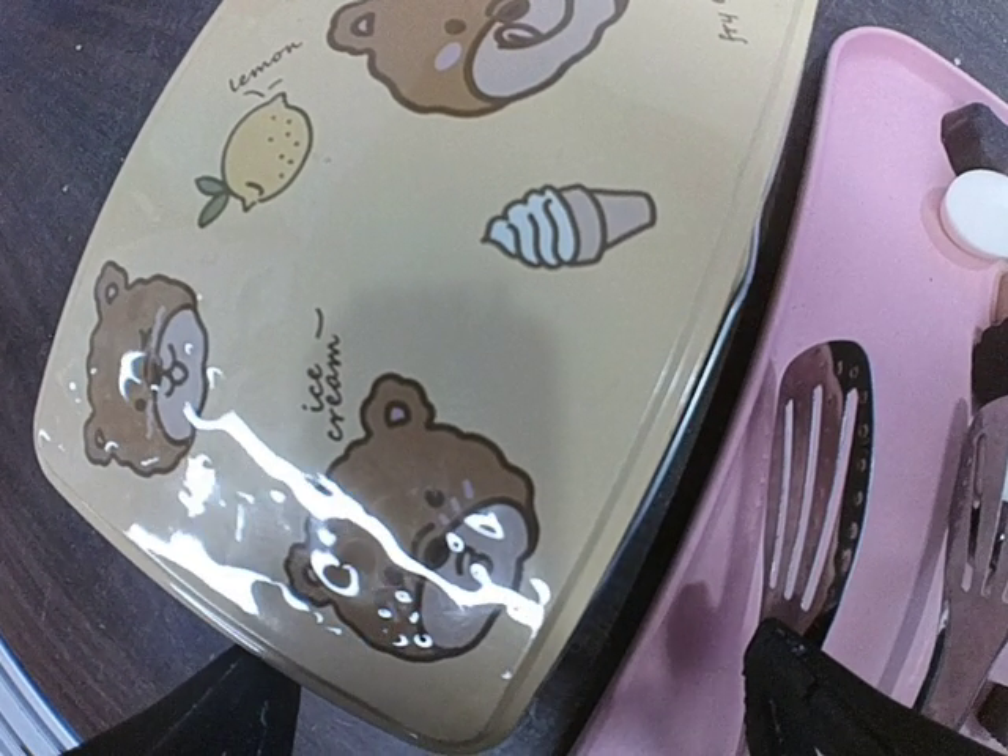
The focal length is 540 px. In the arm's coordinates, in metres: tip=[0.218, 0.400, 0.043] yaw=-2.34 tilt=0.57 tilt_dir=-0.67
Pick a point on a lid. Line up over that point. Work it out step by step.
Lid: at (415, 260)
Where the gripper would land: (520, 660)
Error right in the image ~ -0.012 m
Error up in the image ~ 0.067 m
Image right, in the arm's axes = (cos(yaw), sin(yaw)) = (cos(-2.34), sin(-2.34)) = (-0.696, -0.718)
Image up, in the arm's axes = (-sin(yaw), cos(yaw)) = (0.718, -0.696)
Move = error right * image right + error up * image up = -0.012 * (-0.696, -0.718) + 0.067 * (0.718, -0.696) = (0.056, -0.038) m
Target = tip + move = (0.218, 0.400) + (0.056, -0.038) = (0.274, 0.362) m
Distance to move = sqrt(0.056**2 + (-0.038)**2) = 0.068 m
Lined up before the move (within 0.02 m)? 0.068 >= 0.02, so no
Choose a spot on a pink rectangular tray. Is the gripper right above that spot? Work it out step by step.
Pink rectangular tray: at (873, 276)
Where the gripper would land: (520, 660)
Error right in the image ~ 0.099 m
Error up in the image ~ 0.083 m
Image right, in the arm's axes = (cos(yaw), sin(yaw)) = (cos(-2.34), sin(-2.34)) = (-0.696, -0.718)
Image up, in the arm's axes = (-sin(yaw), cos(yaw)) = (0.718, -0.696)
Move = error right * image right + error up * image up = 0.099 * (-0.696, -0.718) + 0.083 * (0.718, -0.696) = (-0.009, -0.129) m
Target = tip + move = (0.218, 0.400) + (-0.009, -0.129) = (0.209, 0.271) m
Distance to move = sqrt((-0.009)**2 + (-0.129)**2) = 0.129 m
Lined up (within 0.02 m)? 0.129 >= 0.02, so no
